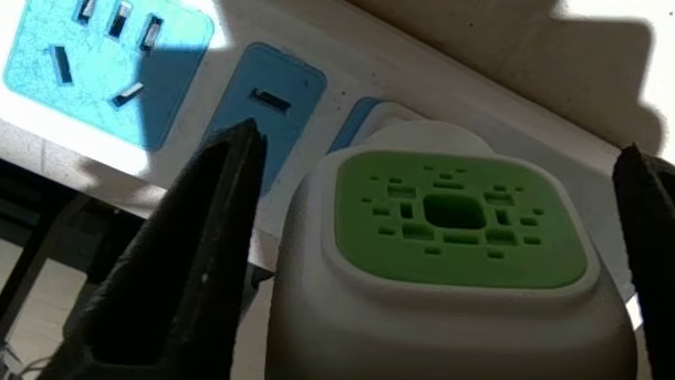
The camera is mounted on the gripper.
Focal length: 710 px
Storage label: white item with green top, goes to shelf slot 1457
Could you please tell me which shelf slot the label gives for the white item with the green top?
Shelf slot 1457

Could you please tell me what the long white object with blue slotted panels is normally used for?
It is normally used to supply electricity to several plugged-in devices.

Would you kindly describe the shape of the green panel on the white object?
It is a rectangle with rounded corners.

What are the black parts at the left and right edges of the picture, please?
The gripper's fingers

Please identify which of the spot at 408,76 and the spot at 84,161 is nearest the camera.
The spot at 408,76.

